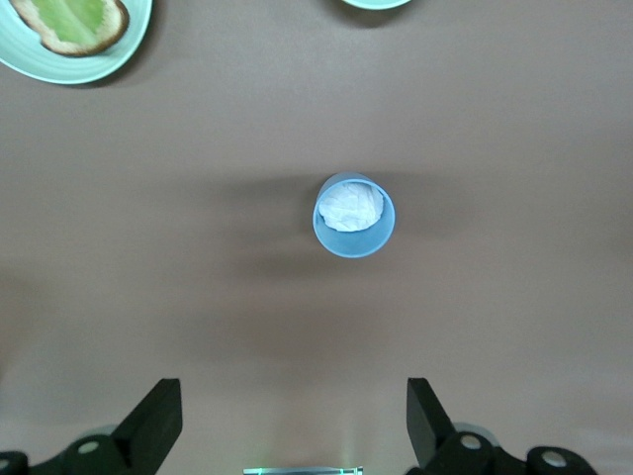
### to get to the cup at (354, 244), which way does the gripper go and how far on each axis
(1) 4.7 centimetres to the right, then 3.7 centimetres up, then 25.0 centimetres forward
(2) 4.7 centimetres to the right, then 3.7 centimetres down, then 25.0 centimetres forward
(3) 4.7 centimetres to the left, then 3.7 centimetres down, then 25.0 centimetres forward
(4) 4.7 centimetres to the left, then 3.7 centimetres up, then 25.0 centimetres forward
1

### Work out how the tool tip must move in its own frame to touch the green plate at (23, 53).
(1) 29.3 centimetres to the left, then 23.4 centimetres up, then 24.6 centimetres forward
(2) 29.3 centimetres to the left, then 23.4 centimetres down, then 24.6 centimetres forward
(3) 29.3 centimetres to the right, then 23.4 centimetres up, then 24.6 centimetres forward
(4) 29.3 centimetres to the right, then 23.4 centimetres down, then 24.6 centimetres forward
1

